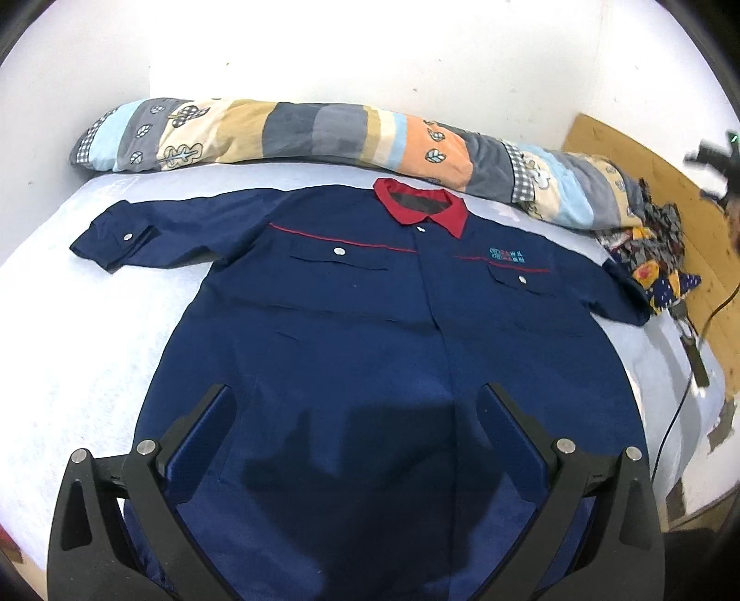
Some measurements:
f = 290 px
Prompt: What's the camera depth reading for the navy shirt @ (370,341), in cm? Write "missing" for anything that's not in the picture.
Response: 25

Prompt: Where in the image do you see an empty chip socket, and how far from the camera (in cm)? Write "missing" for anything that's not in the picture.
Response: missing

